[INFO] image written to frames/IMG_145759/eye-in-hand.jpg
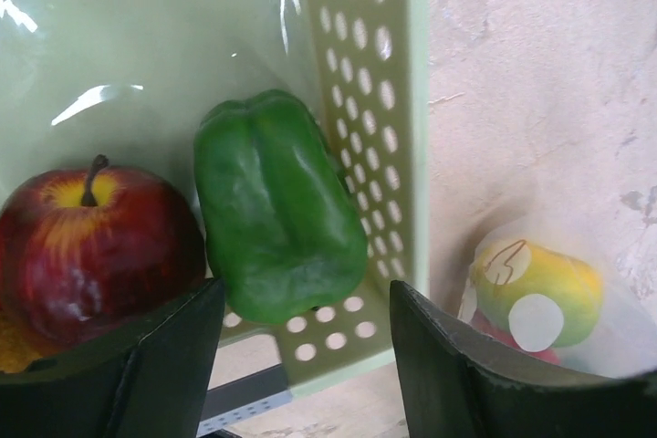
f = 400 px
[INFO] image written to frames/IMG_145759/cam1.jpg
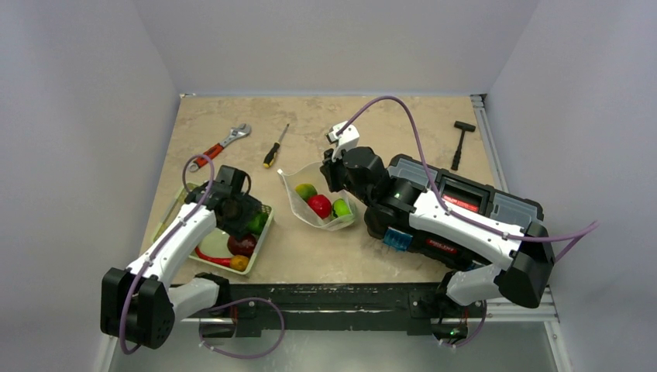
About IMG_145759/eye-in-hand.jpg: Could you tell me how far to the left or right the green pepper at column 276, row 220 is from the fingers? Left 1.1 centimetres
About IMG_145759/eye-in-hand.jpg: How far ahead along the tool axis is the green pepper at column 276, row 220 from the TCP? 1.6 centimetres
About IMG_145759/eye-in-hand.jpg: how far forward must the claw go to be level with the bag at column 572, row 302 3.0 centimetres
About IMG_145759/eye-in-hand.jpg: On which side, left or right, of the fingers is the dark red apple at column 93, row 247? Left
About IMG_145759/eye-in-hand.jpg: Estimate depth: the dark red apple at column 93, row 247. 12.6 centimetres
